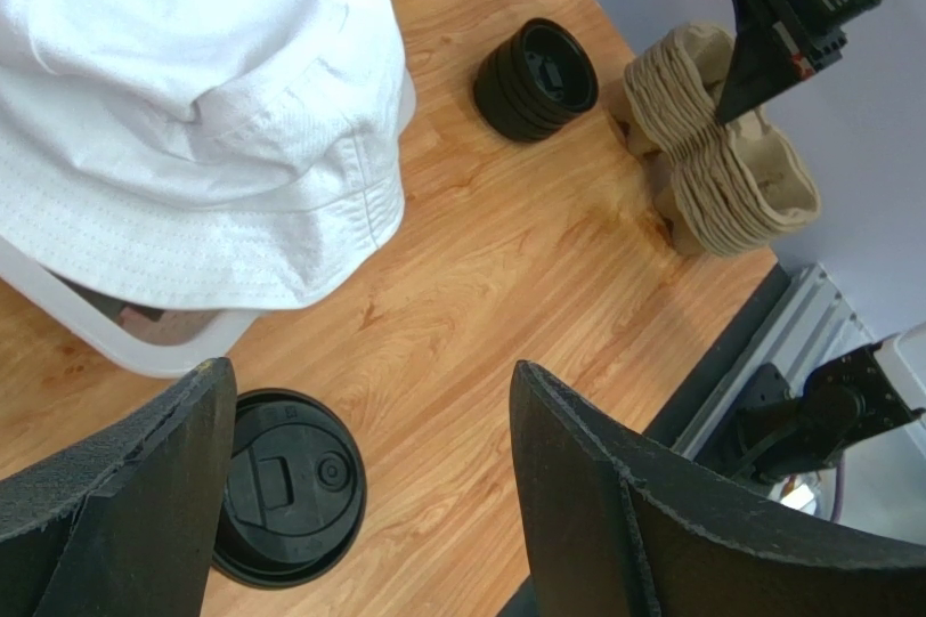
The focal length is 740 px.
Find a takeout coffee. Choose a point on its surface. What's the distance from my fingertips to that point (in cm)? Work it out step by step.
Where the fingertips would meet: at (371, 383), depth ≈ 14.9 cm
Takeout coffee: at (294, 488), depth ≈ 32.5 cm
Ahead = object depth - fingertip depth = 32.5 - 14.9 = 17.6 cm
Right of the fingertips ≈ -3.5 cm
Down from the fingertips ≈ 6.9 cm
Distance = √(ahead² + right² + down²) = √(17.6² + (-3.5)² + 6.9²) = 19.2 cm
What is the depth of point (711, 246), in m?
0.691
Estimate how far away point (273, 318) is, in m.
0.470
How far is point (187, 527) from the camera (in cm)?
11.1
